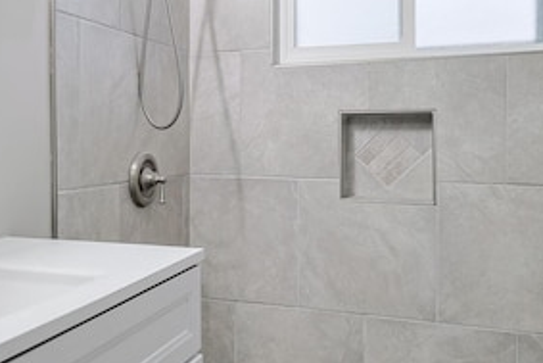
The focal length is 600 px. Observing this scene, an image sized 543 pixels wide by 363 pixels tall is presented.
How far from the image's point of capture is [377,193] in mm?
2083

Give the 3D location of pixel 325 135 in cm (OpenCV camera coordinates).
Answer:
(17, -16, 203)

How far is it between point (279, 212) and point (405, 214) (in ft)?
1.35

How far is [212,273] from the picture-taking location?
2.19m

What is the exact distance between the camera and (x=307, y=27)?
6.99ft

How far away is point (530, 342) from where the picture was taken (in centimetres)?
194

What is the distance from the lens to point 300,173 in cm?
207

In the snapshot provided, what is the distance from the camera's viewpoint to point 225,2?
208 centimetres

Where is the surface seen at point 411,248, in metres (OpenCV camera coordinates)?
(0.43, 0.20, 2.00)

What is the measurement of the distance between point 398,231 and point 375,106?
41 cm

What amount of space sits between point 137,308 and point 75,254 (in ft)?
0.79

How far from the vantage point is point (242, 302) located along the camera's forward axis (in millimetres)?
2170

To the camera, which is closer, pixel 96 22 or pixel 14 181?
pixel 14 181

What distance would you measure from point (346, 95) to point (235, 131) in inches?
16.0

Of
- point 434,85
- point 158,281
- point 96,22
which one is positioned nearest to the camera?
point 158,281

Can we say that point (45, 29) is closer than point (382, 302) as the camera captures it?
Yes

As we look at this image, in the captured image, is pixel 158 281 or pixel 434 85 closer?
pixel 158 281

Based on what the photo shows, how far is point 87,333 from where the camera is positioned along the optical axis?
0.77 meters

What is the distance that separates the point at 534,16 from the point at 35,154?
61.6 inches

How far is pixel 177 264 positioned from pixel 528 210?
1252 millimetres

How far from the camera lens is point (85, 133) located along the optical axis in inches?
59.4

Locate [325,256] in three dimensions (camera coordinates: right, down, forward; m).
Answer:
(0.17, 0.24, 2.08)

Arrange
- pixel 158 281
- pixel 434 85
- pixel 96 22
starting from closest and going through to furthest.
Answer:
pixel 158 281, pixel 96 22, pixel 434 85
